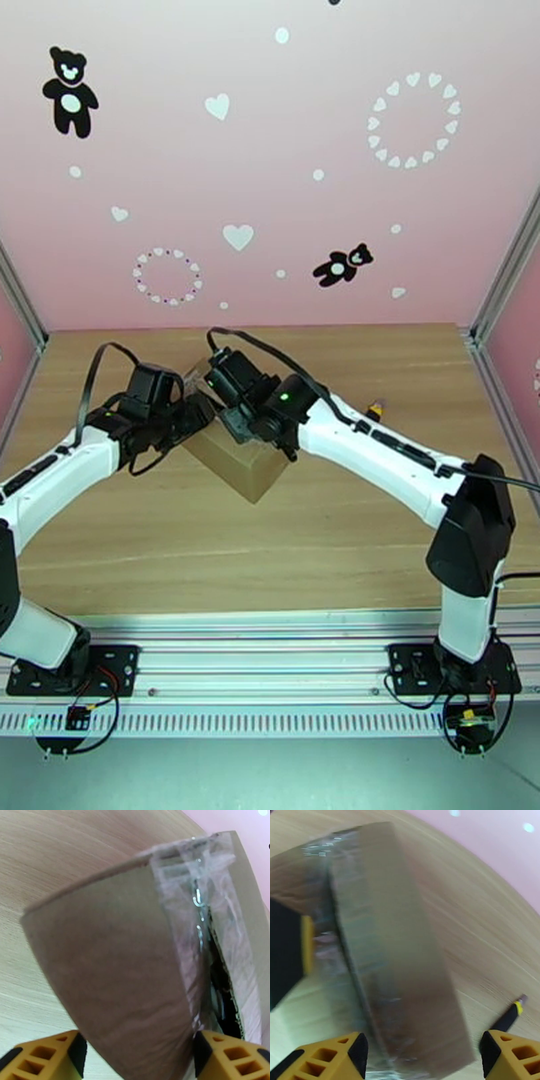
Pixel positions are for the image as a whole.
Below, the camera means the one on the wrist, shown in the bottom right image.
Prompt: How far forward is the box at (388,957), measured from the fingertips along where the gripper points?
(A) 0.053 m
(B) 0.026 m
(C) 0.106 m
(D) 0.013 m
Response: A

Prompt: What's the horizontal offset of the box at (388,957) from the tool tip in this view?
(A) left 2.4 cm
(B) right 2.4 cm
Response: A

